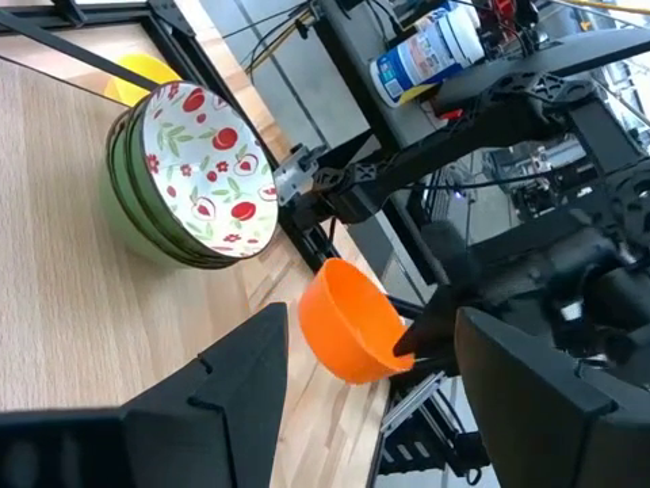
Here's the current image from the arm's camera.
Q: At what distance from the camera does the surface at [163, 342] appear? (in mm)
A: 313 mm.
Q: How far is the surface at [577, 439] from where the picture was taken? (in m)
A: 0.06 m.
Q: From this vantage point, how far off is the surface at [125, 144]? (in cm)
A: 25 cm.
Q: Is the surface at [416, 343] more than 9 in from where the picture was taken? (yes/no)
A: Yes.
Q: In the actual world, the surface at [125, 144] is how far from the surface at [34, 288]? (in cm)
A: 10 cm.
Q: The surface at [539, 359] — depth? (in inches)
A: 3 in.
